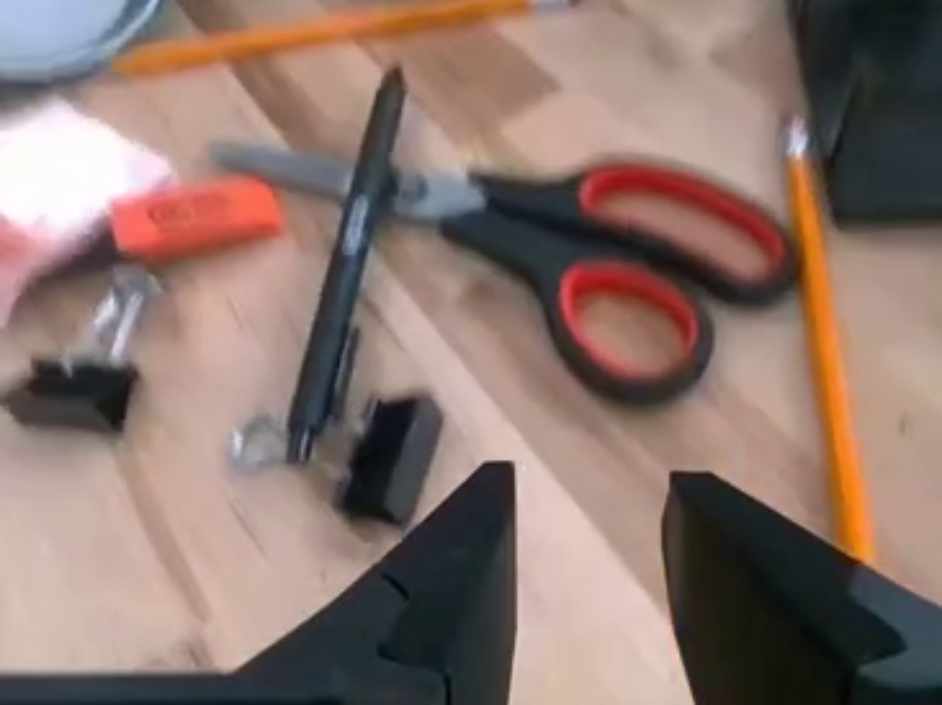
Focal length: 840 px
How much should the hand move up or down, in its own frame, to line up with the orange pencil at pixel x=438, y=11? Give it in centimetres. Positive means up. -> 6.4
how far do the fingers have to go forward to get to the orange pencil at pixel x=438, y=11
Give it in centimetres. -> 23.7
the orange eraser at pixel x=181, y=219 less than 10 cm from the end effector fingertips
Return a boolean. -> false
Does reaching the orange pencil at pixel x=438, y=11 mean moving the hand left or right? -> left
